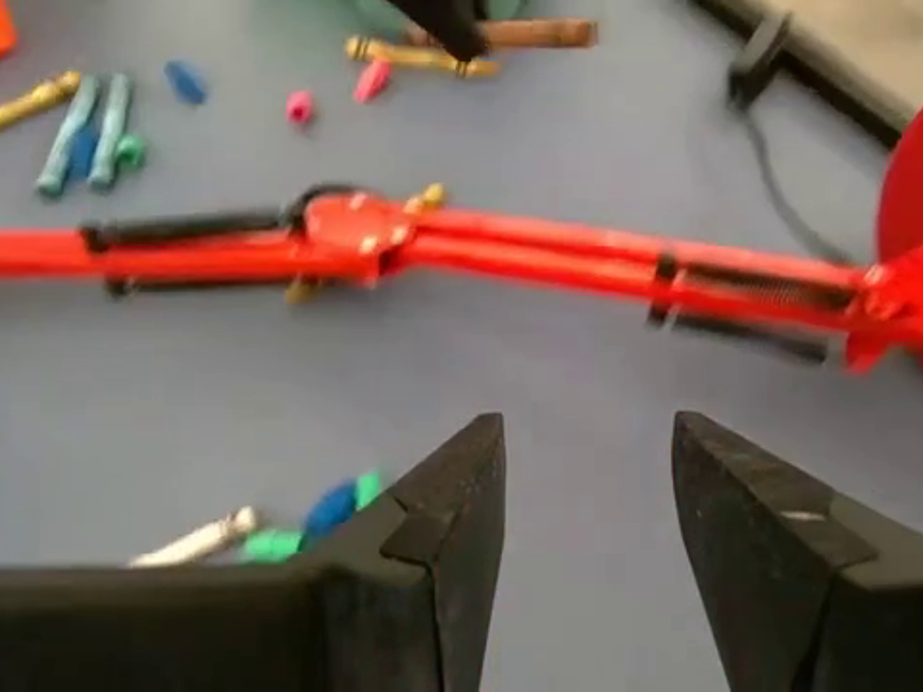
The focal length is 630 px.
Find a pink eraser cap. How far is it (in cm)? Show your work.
Position in the image: (372, 79)
Edge pixels: (355, 97), (388, 64)
Size in pixels = √((388 - 355)² + (97 - 64)²) = 47 px
Real size ≈ 2.7 cm
Depth = focal length × real size / size in pixels = 630 × 2.7 / 47 = 36.2 cm
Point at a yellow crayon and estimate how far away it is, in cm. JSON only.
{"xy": [52, 93], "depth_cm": 32.8}
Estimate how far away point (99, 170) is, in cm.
30.1
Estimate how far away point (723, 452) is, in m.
0.087
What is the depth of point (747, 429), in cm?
26.4
